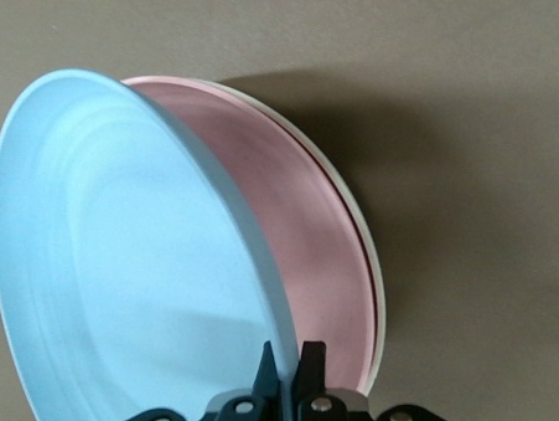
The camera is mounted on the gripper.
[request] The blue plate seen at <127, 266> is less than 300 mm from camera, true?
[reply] Yes.
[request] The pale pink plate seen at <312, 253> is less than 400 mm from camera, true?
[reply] Yes.
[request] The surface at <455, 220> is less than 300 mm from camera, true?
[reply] Yes.
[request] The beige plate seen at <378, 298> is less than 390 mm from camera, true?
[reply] Yes.
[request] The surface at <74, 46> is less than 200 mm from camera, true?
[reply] No.
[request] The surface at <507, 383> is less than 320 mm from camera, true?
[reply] Yes.
